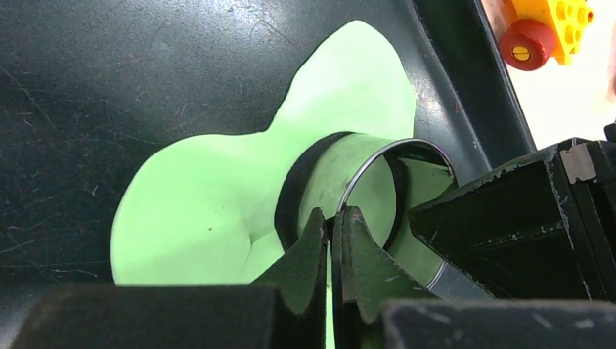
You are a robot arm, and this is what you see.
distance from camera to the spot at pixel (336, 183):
15.5 cm
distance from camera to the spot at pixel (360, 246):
10.8 cm
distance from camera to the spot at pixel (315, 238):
11.5 cm
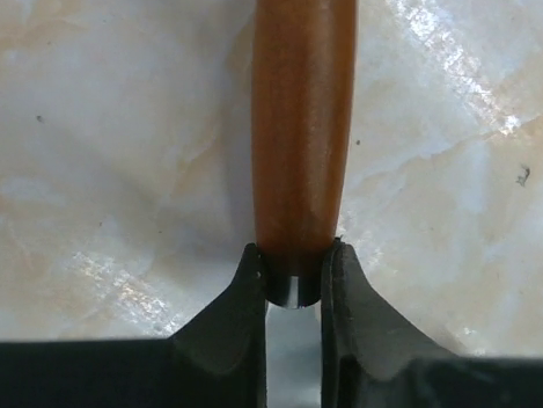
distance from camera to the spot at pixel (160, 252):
14.9 cm
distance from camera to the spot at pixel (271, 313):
16.1 cm
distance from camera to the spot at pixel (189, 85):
13.5 cm
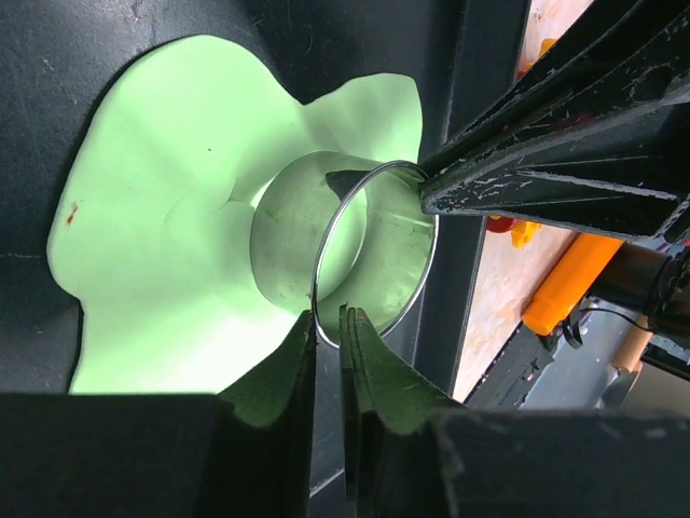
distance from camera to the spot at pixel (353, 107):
18.4 cm
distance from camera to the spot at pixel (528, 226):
28.0 cm
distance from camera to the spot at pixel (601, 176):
14.4 cm
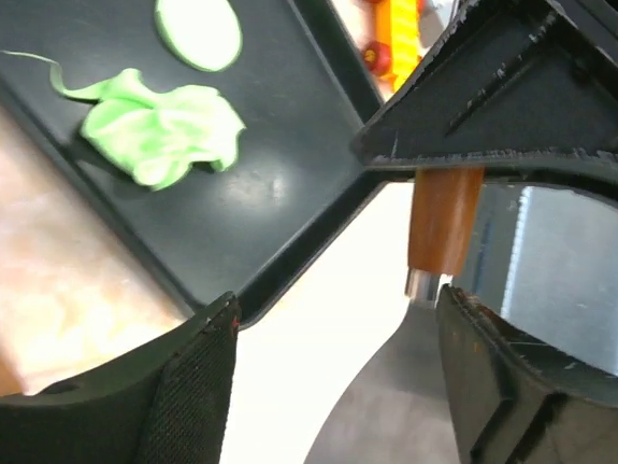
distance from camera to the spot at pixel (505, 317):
52.7 cm
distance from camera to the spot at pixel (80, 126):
28.6 cm
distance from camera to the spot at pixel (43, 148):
25.4 cm
